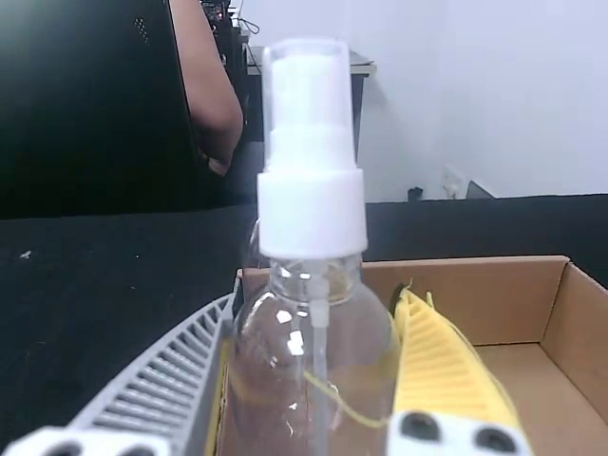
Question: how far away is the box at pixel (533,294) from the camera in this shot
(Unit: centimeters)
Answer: Depth: 20.3cm.

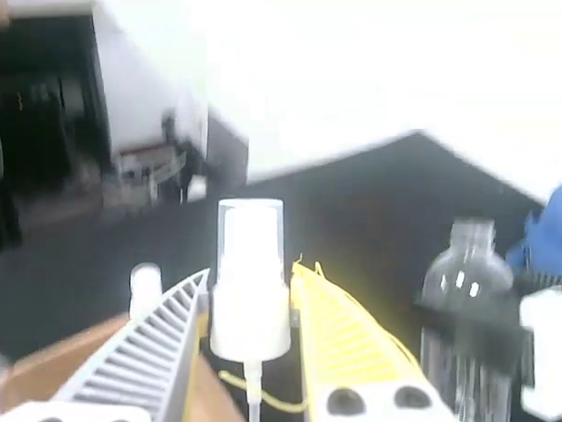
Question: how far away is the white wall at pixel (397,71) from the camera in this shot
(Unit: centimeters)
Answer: Depth: 70.4cm.

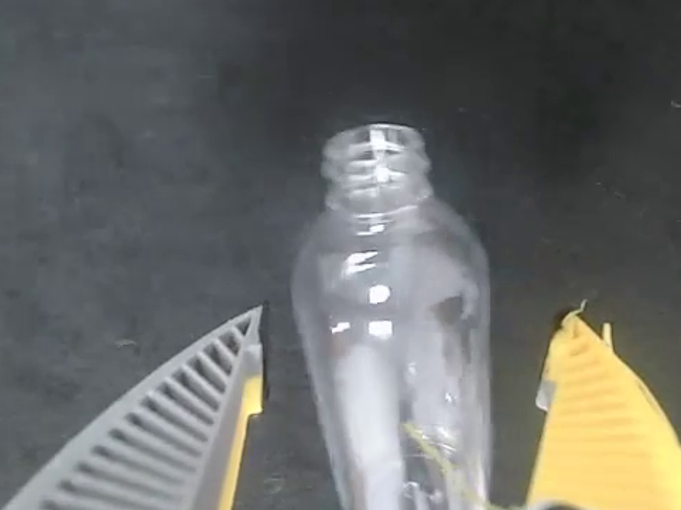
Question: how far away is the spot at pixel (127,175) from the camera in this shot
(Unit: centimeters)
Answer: Depth: 13.4cm.

